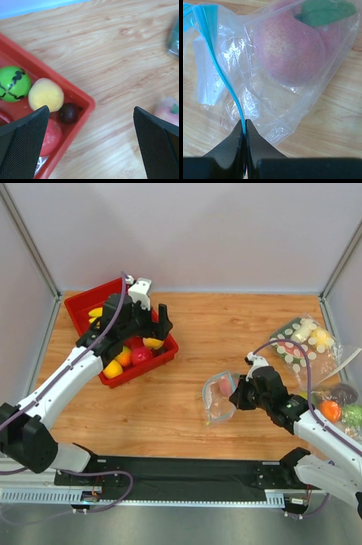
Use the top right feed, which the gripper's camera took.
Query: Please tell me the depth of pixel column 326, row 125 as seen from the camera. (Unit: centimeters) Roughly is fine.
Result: About 21 centimeters.
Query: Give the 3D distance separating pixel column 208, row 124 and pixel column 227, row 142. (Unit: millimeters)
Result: About 173 millimeters.
